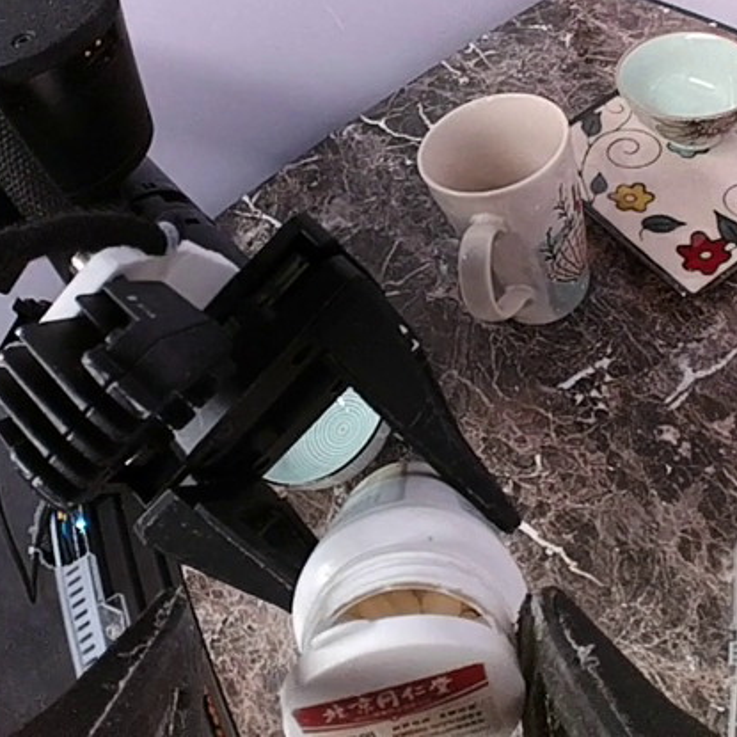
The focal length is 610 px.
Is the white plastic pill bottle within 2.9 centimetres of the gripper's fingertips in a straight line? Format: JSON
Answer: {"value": true}
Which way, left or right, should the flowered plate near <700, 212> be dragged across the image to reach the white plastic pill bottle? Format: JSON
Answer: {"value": "left"}
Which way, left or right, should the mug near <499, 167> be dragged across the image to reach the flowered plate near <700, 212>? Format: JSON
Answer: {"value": "right"}
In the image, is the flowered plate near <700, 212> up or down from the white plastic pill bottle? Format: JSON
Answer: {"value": "up"}
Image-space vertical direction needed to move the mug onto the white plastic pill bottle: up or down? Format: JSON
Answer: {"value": "down"}
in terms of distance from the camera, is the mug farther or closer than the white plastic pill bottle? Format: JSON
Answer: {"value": "farther"}
